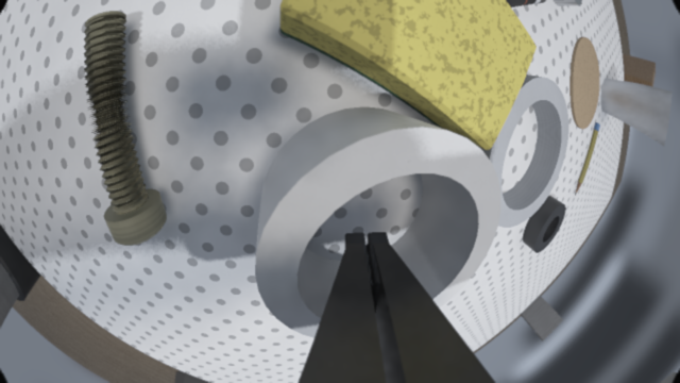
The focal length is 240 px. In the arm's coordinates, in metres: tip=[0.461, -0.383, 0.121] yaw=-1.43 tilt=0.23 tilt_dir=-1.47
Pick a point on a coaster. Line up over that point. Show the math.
Coaster: pixel (580, 85)
Spot straight below the gripper: (346, 213)
Gap right in the image ≈ 0.234 m
Gap up in the image ≈ 0.096 m
Image right, in the arm's axes = (cos(yaw), sin(yaw)) = (cos(-1.43), sin(-1.43)) = (0.140, -0.990)
Image up, in the arm's axes = (-sin(yaw), cos(yaw)) = (0.990, 0.140)
Move = gap right × image right + gap up × image up = 0.234 × (0.140, -0.990) + 0.096 × (0.990, 0.140) = (0.128, -0.218) m
Target = tip + move = (0.461, -0.383) + (0.128, -0.218) = (0.589, -0.601) m
Distance to move = √(0.128² + (-0.218)²) = 0.253 m
Lined up before moving (within 0.02 m)? 0.253 ≥ 0.02, so no
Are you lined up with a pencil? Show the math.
Pencil: pixel (588, 155)
Spot straight below the gripper: (346, 213)
Gap right in the image ≈ 0.309 m
Gap up in the image ≈ 0.022 m
Image right, in the arm's axes = (cos(yaw), sin(yaw)) = (cos(-1.43), sin(-1.43)) = (0.140, -0.990)
Image up, in the arm's axes = (-sin(yaw), cos(yaw)) = (0.990, 0.140)
Move = gap right × image right + gap up × image up = 0.309 × (0.140, -0.990) + 0.022 × (0.990, 0.140) = (0.065, -0.303) m
Target = tip + move = (0.461, -0.383) + (0.065, -0.303) = (0.526, -0.686) m
Distance to move = √(0.065² + (-0.303)²) = 0.310 m
Lined up (within 0.02 m)? 0.310 ≥ 0.02, so no
